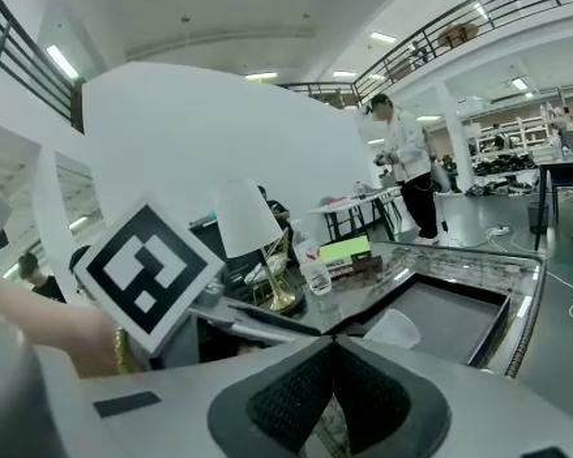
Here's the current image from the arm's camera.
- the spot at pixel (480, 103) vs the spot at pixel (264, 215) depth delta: 1.75 meters
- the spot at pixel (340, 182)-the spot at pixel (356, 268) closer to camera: the spot at pixel (356, 268)
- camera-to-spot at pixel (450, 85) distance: 2.47 meters
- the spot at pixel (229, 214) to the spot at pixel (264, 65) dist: 5.42 meters
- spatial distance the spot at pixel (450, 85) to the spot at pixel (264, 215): 4.54 meters
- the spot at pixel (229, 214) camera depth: 0.48 meters
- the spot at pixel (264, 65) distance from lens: 4.19 meters
